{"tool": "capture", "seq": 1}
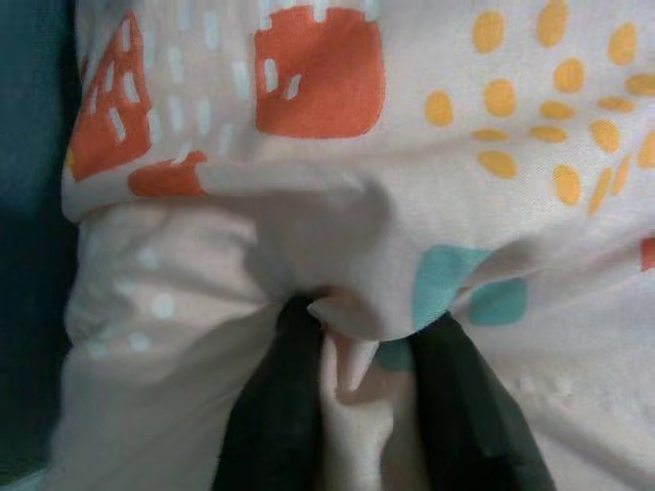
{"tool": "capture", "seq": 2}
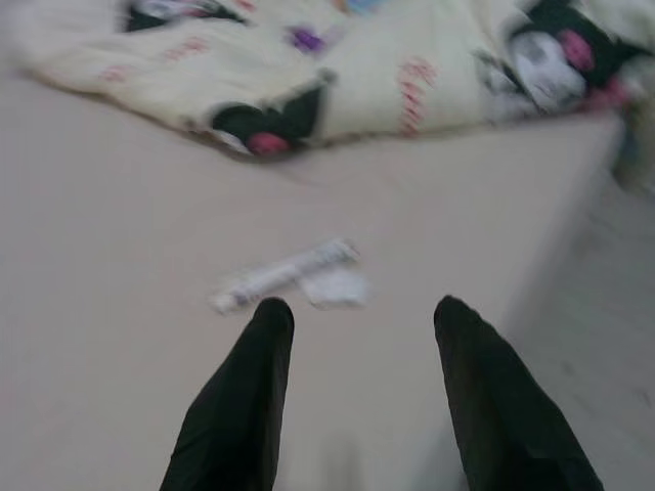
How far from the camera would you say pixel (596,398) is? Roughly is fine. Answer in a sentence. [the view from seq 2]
The depth is 79 cm.
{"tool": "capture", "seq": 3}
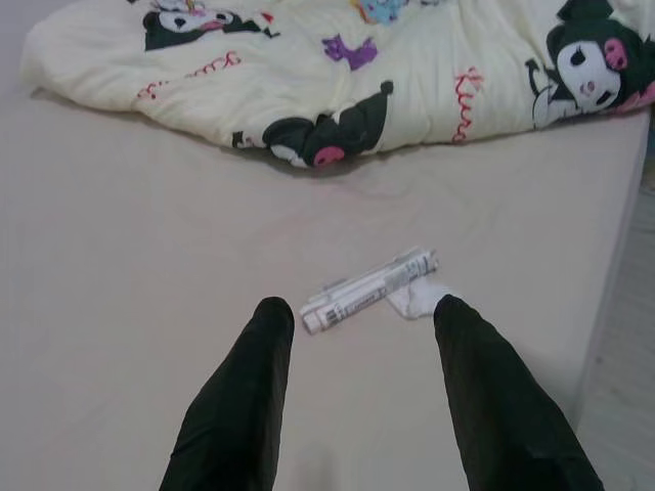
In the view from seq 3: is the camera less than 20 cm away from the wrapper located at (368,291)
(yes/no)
No
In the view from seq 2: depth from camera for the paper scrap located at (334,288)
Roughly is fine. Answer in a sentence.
I'd estimate 41 cm.
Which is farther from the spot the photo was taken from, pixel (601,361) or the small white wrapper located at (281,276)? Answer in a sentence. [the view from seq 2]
Pixel (601,361) is deeper.
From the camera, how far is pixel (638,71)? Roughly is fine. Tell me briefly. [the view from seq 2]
Roughly 52 cm from the viewpoint.
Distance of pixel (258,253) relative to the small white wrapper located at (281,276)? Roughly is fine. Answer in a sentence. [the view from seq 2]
The distance is about 5 cm.
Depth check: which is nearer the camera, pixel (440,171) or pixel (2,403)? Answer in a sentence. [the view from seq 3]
Pixel (2,403) is nearer the lens.
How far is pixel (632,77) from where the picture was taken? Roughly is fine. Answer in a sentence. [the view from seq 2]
The depth is 53 cm.
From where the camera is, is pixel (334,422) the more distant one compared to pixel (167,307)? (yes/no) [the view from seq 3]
No
